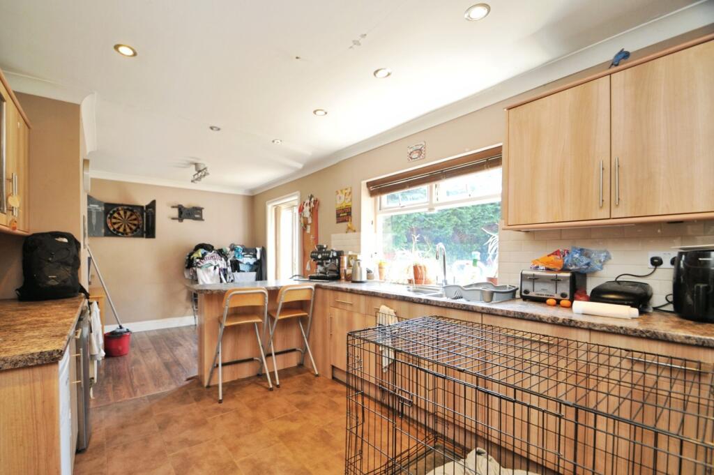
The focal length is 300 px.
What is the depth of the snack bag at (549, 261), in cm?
184.5
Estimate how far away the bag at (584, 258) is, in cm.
168.8
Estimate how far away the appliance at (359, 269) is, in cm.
299.9
